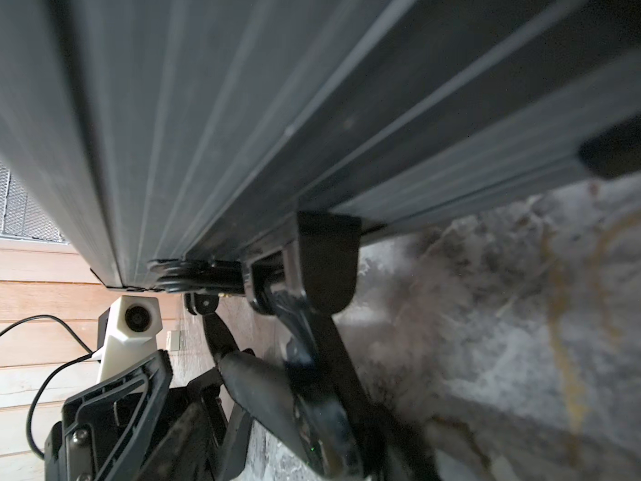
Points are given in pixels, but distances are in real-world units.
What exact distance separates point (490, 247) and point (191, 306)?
15.5 cm

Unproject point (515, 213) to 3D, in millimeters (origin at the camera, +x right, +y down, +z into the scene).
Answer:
(42, -5, 72)

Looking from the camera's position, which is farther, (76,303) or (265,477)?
(76,303)

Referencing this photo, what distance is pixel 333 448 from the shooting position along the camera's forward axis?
7.7cm

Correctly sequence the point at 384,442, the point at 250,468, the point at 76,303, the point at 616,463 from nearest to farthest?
the point at 616,463, the point at 384,442, the point at 250,468, the point at 76,303

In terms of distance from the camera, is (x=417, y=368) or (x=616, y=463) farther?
(x=417, y=368)

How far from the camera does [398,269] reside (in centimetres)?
10.0

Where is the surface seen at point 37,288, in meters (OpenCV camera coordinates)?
(-0.501, 0.079, 0.490)

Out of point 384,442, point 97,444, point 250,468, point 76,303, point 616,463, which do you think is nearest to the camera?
point 616,463

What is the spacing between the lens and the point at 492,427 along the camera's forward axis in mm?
72

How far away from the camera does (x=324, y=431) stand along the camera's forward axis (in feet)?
0.256

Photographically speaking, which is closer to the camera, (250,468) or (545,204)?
(545,204)

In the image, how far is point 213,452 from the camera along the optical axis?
0.600ft

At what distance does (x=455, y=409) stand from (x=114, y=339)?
0.746 feet

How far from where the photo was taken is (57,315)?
1.645 feet

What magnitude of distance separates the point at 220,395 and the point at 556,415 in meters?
0.206

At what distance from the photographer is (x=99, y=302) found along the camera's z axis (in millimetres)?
537

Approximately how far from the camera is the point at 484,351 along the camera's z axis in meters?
0.075

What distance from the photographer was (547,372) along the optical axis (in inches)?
2.54

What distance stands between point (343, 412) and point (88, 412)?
0.178 meters

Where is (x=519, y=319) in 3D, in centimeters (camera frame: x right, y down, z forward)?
(4.1, 1.6, 6.9)

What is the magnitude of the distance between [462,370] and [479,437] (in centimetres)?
1.4

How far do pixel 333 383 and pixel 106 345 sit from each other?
207 millimetres
